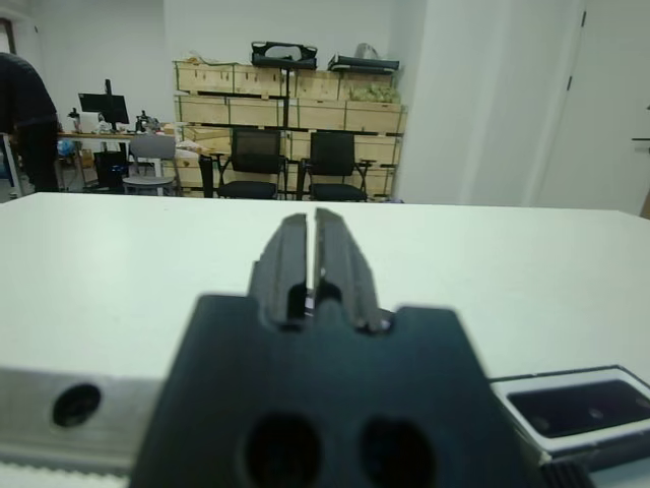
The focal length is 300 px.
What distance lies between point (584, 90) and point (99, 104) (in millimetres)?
4282

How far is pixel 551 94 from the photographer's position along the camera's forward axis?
2447 millimetres

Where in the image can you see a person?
[25, 116]

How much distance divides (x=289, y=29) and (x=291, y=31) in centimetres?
2.0

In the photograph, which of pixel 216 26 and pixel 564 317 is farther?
pixel 216 26

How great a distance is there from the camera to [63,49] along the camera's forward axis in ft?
10.28

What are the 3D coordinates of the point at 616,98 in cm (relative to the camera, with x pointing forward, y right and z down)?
(201.1, 216.1, -104.1)

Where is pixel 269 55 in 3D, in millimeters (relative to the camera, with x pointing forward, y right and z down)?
(2474, -335, -1577)

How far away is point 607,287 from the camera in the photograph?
357 mm

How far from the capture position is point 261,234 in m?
0.47

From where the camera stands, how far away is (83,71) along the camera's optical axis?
321.7 centimetres

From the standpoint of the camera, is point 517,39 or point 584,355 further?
point 517,39

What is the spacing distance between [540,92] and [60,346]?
333.5cm

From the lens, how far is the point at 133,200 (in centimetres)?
60.9

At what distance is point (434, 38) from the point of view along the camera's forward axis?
2.30 m

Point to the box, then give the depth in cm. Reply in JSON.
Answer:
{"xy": [528, 432], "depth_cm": 14.8}

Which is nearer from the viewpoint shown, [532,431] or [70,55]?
[532,431]

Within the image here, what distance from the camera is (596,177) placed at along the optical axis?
217.7cm

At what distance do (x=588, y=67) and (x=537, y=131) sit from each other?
54.7 cm
